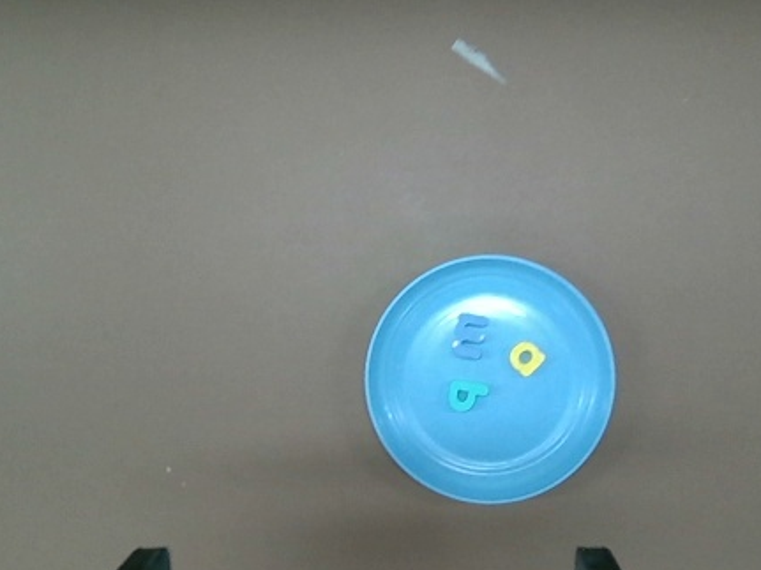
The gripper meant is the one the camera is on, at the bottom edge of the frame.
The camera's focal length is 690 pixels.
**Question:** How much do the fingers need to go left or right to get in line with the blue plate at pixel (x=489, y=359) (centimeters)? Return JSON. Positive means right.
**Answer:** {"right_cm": 6.8}

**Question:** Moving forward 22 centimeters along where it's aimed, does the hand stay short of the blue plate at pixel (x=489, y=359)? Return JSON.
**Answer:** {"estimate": true}

